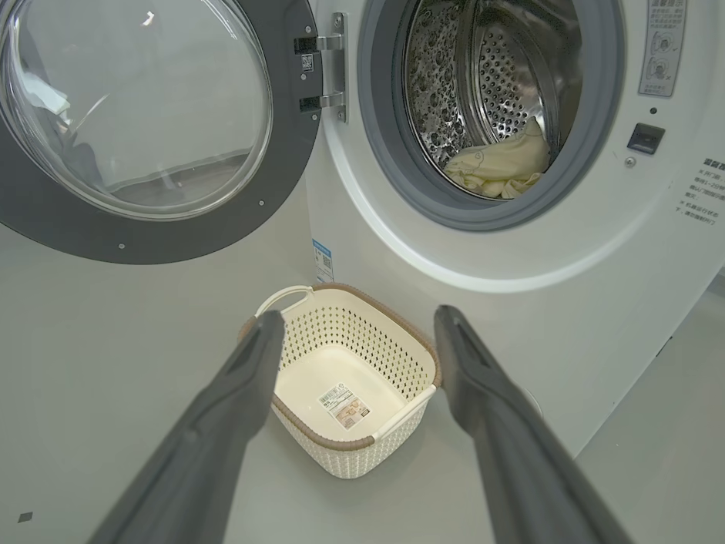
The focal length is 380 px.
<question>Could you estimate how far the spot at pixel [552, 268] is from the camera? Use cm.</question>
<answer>42.1cm</answer>
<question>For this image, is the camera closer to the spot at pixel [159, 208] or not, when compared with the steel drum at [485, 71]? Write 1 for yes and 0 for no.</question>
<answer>1</answer>
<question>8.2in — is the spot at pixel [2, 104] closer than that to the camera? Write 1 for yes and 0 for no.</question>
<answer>0</answer>
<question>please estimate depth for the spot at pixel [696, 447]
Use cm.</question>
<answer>58.4cm</answer>
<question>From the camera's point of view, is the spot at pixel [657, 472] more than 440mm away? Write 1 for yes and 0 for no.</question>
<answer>1</answer>
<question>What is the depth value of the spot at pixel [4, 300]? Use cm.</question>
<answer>85.6cm</answer>
